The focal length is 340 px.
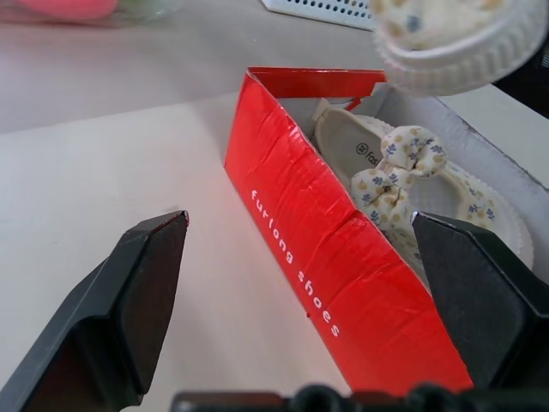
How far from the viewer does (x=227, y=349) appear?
159mm

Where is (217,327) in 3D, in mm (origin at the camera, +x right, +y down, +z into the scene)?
(-28, 59, 165)

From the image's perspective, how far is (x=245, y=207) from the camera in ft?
0.737

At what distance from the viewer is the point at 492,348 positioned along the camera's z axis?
0.221 feet

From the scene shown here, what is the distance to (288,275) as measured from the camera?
0.197 metres

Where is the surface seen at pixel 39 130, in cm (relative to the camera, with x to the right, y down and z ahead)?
(-15.2, -5.0, 21.6)

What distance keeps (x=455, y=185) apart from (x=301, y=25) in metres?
0.392

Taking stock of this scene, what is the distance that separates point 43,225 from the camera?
0.570ft

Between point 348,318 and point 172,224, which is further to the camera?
point 348,318

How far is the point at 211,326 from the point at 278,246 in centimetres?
6.0

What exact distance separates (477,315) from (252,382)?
0.367 feet

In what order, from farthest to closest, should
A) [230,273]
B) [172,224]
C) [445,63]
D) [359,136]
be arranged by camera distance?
[359,136]
[230,273]
[445,63]
[172,224]

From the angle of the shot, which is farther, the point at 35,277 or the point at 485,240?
the point at 35,277

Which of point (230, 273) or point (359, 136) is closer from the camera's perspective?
point (230, 273)

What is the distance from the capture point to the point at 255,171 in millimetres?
210

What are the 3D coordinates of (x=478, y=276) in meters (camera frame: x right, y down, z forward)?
(0.044, 0.015, 0.072)

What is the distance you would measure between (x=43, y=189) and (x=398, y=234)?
20.2 cm

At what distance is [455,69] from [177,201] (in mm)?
163

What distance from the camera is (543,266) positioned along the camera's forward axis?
0.220 m

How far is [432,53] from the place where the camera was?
0.141 m

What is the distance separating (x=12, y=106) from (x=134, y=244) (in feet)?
0.728

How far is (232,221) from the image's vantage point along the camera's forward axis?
8.37 inches

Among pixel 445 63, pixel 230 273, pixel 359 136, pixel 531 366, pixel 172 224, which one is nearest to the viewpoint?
pixel 531 366
